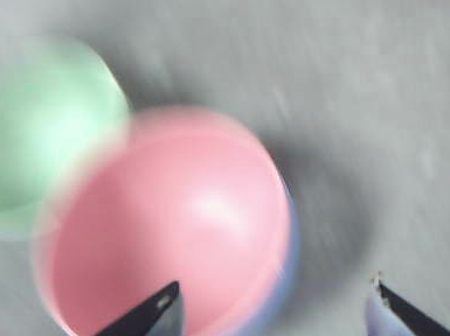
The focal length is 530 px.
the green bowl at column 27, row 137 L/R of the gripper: Left.
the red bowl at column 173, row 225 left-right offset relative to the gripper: Left 0.075 meters.
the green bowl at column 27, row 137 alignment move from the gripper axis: Left 0.211 meters, down 0.046 meters.
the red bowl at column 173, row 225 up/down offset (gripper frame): Down 0.090 meters.
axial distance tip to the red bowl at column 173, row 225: 0.238 meters.
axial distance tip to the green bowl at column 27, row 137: 0.323 meters.
